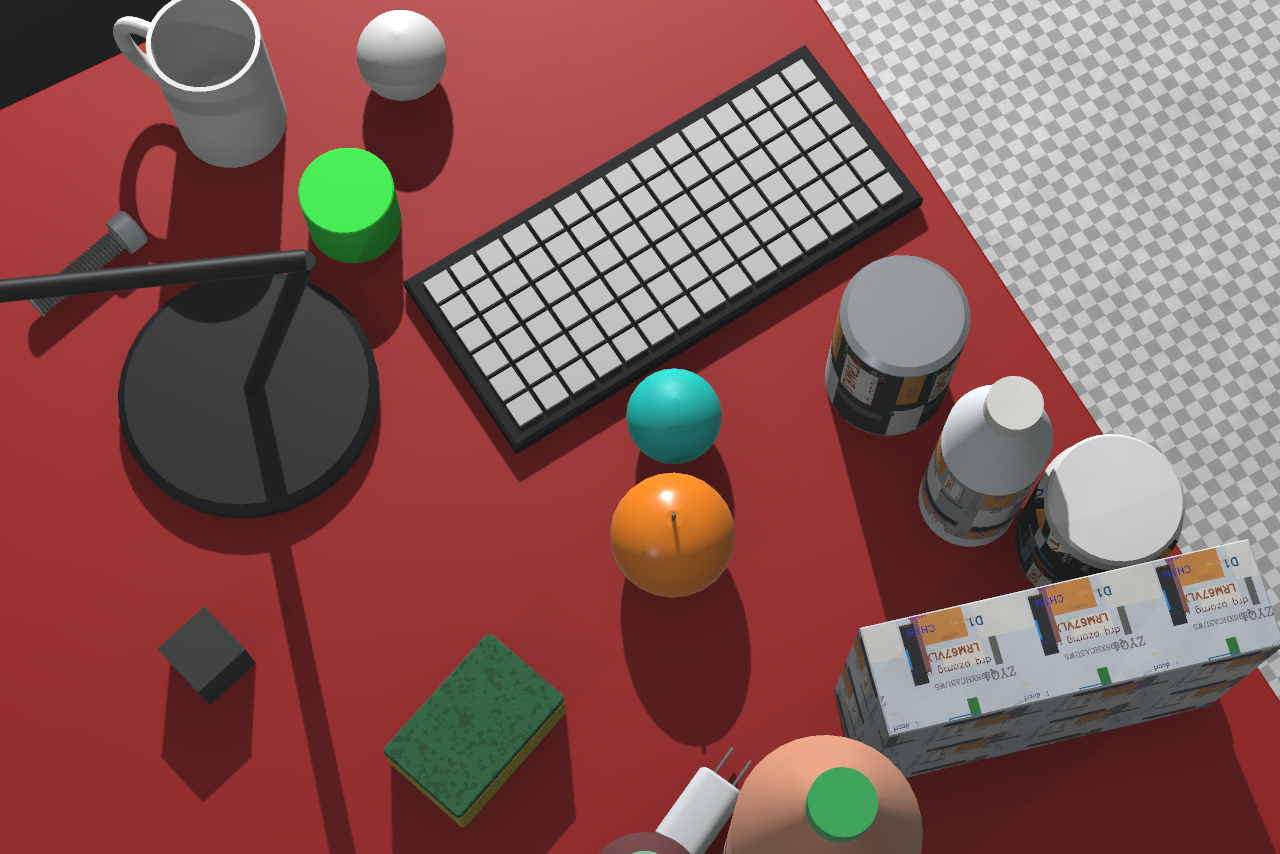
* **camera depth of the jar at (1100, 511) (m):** 1.2
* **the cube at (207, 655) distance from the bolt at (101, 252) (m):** 0.3
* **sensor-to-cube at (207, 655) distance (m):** 1.2
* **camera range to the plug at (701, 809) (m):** 1.2
